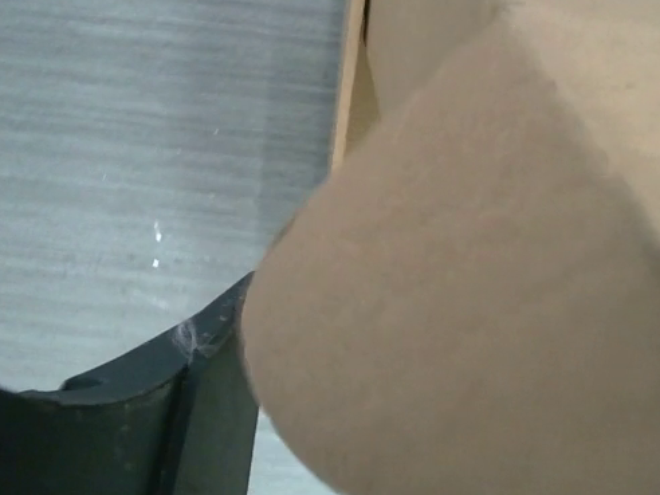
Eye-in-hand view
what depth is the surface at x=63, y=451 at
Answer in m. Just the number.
0.050
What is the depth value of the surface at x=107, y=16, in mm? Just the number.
274
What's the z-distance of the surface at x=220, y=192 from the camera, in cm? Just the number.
28.8
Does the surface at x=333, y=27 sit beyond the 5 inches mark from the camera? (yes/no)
Yes
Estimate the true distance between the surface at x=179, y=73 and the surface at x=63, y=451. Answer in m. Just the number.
0.261
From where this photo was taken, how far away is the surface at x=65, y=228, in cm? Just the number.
28.9
